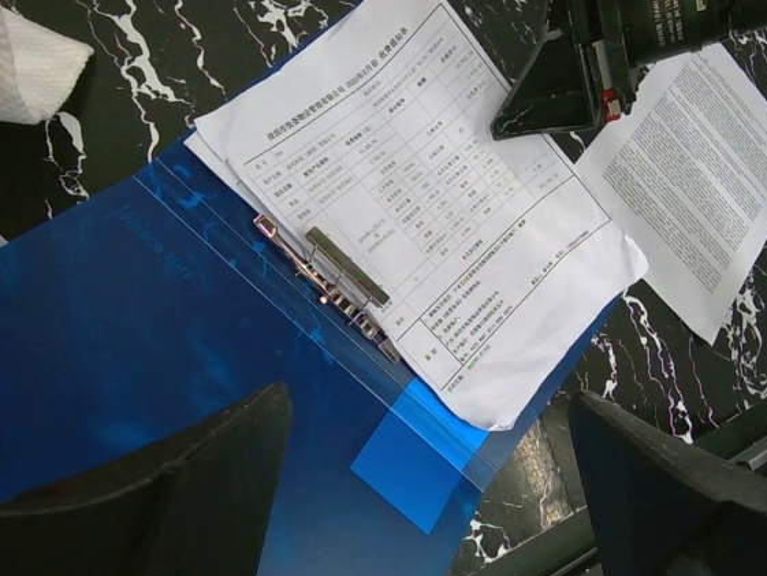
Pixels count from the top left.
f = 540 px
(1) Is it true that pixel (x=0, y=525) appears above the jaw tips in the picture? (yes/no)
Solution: No.
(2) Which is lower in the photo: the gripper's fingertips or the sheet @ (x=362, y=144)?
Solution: In the photo, the gripper's fingertips appear lower than the sheet @ (x=362, y=144).
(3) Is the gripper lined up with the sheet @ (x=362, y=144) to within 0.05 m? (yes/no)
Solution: No
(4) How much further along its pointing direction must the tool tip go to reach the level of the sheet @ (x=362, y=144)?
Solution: 27.7 cm or so.
